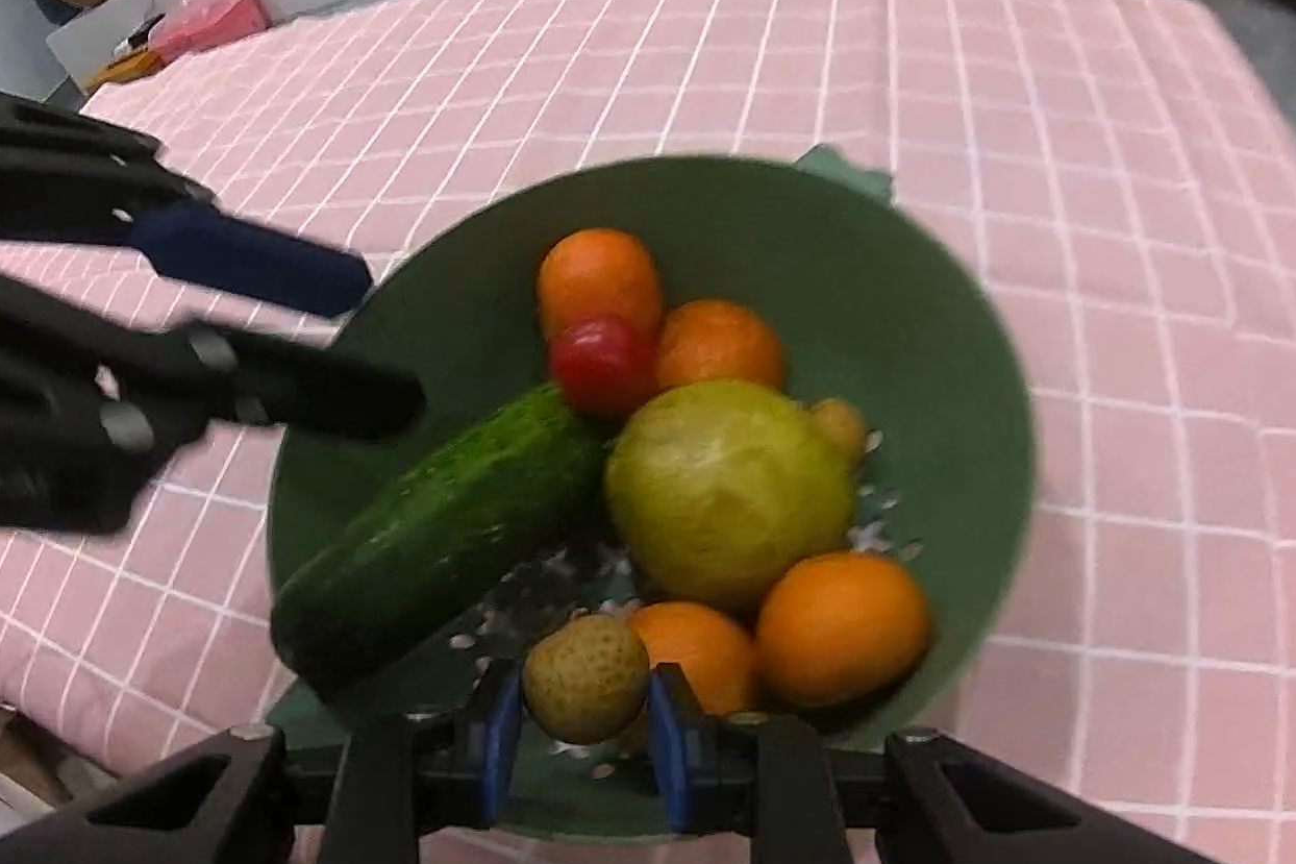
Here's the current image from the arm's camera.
Q1. If you cut the picture in two and binned the half with the part of the green bowl @ column 930, row 314, which half, left or right, did you bin?
A1. Right.

Q2. If the cucumber @ column 443, row 528 slid into the big yellow-green fruit @ column 727, row 492, which way would the big yellow-green fruit @ column 727, row 492 get knocked from the camera's view, right or left?
A2. Right.

Q3. Would pulling the green bowl @ column 930, row 314 to the right bring it closer to the centre of the photo?
A3. No.

Q4. Rotate the picture so its right edge becomes the top. Is the big yellow-green fruit @ column 727, row 492 now above or below the cucumber @ column 443, row 528?
A4. Above.

Q5. Using the usual image convention with the origin at the top-left corner, which has a smaller row index: the cucumber @ column 443, row 528 or the red tomato @ column 603, row 365?
A5. The red tomato.

